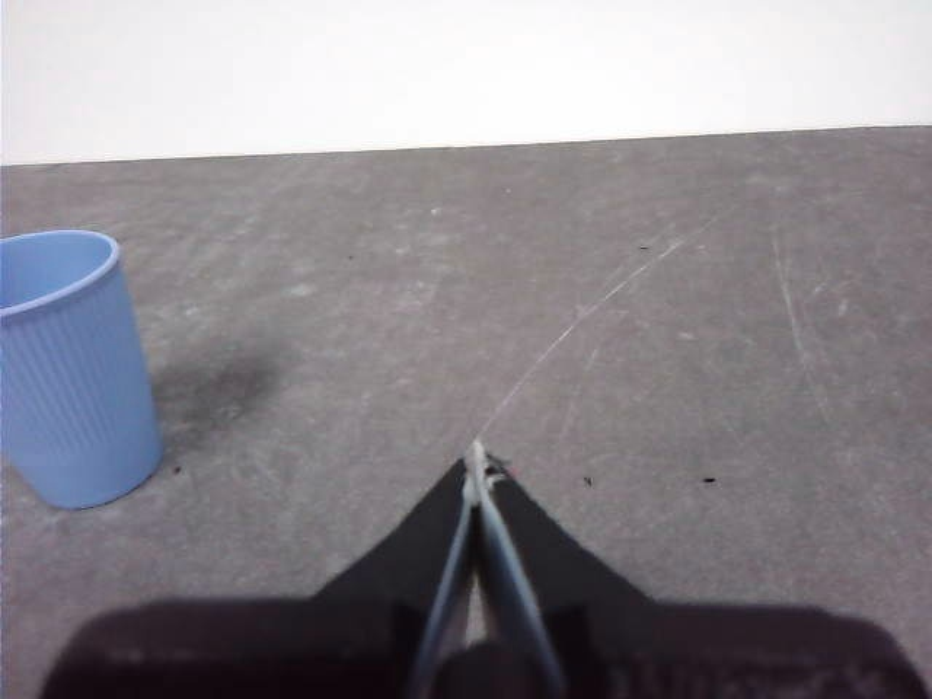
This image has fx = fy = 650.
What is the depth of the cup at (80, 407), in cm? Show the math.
True size ≈ 12.5 cm
Edge pixels: (80, 230), (80, 507)
Apparent size = 507 - 230 = 277 px
Distance = focal length × true size / apparent size = 650 × 12.5 / 277 = 29.3 cm
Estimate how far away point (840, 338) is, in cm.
37.6
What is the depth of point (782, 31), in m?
0.655
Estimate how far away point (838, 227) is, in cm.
49.8
